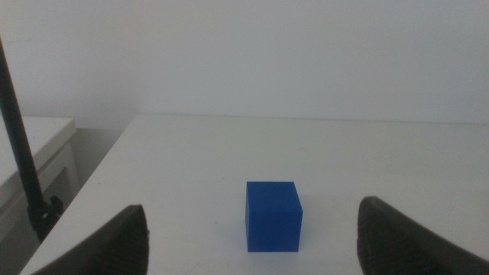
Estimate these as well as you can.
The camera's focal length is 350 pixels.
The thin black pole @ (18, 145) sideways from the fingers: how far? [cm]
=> 28.9 cm left
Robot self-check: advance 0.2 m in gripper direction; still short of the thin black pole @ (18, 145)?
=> Yep
